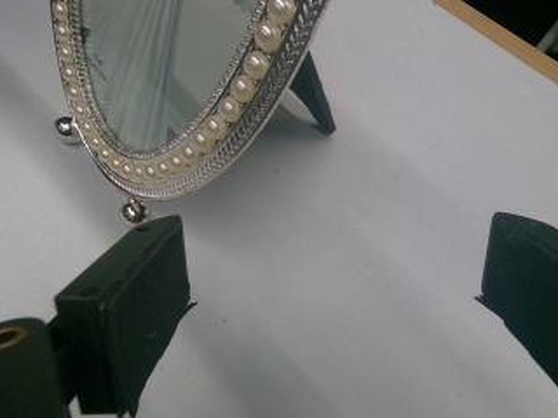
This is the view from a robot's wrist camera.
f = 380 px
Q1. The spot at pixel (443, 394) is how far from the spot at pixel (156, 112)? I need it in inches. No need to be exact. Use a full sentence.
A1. The distance of the spot at pixel (156, 112) from the spot at pixel (443, 394) is about 6 inches.

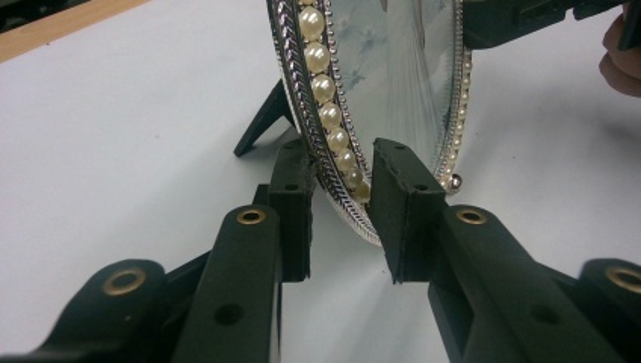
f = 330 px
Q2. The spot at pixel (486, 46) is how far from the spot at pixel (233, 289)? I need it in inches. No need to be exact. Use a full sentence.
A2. The distance of the spot at pixel (233, 289) from the spot at pixel (486, 46) is about 6 inches.

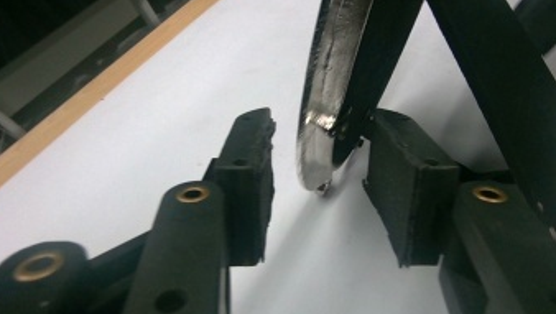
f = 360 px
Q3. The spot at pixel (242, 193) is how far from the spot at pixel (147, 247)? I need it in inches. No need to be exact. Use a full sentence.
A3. The distance of the spot at pixel (147, 247) from the spot at pixel (242, 193) is about 1 inch.

